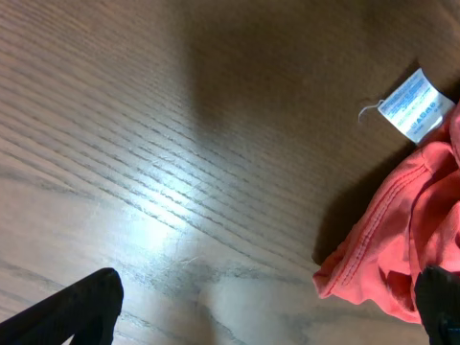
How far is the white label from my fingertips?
149 mm

